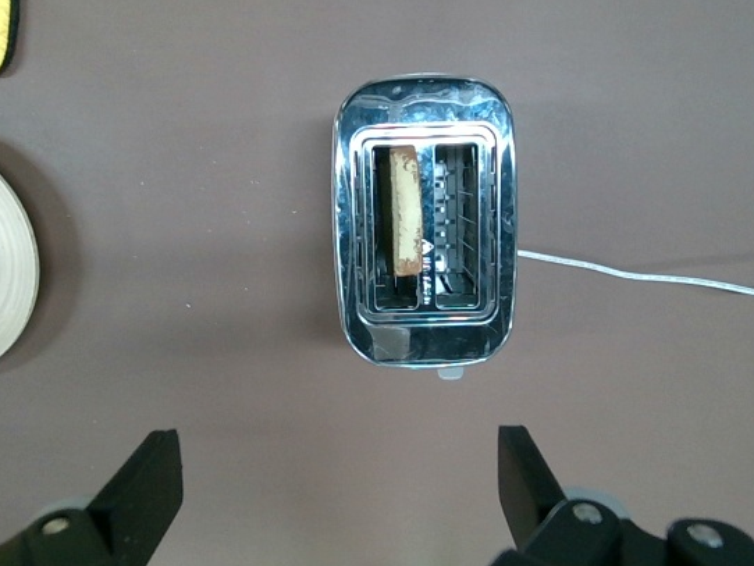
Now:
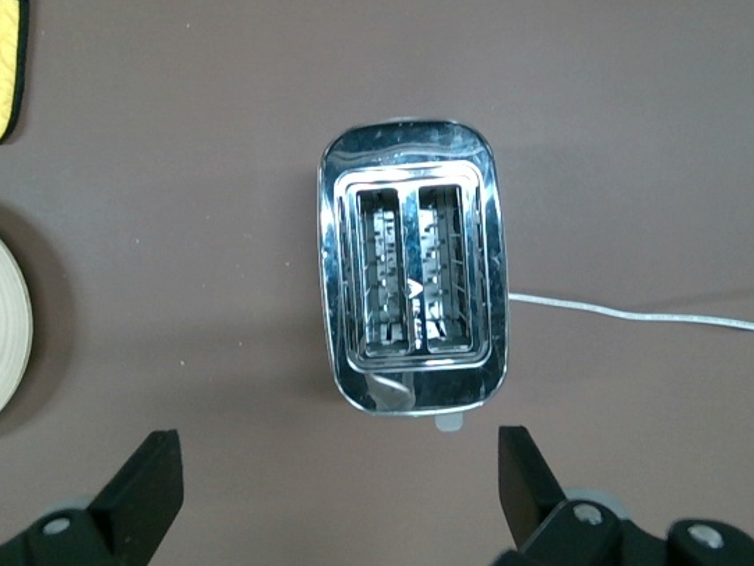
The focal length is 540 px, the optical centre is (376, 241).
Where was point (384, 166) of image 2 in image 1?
[402, 122]
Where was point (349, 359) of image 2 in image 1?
[359, 313]
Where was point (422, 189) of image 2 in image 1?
[438, 147]
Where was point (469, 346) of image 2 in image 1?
[476, 305]
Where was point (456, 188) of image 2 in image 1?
[472, 147]
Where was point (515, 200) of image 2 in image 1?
[525, 157]
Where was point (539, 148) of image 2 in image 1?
[552, 104]
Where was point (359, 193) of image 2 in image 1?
[375, 149]
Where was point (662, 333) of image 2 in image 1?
[659, 292]
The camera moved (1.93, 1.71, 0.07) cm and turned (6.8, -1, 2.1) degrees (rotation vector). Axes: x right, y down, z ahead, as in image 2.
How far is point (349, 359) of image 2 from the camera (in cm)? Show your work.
Same point in image 1: (359, 313)
Lens distortion: small
With the camera's turn undone = (359, 313) rotated by (-6.8, 1, -2.1) degrees = (372, 380)
Shift in x = 372 - 349 = 23 px
Pixels from centre = 372 - 376 = -4 px
Depth = (focal length · move right - pixels from centre · move ahead) / shift = (540 · 1.93 - (-4) · 0.07) / 23 = (1042.2 - (-0.28)) / 23 = 1042.48 / 23 = 45.3 cm
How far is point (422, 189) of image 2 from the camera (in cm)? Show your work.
Same point in image 1: (438, 147)
Lens distortion: small
With the camera's turn undone = (438, 147) rotated by (-6.8, 1, -2.1) degrees = (444, 210)
Shift in x = 444 - 422 = 22 px
Pixels from centre = 444 - 376 = 68 px
Depth = (focal length · move right - pixels from centre · move ahead) / shift = (540 · 1.93 - 68 · 0.07) / 22 = (1042.2 - 4.76) / 22 = 1037.44 / 22 = 47.2 cm
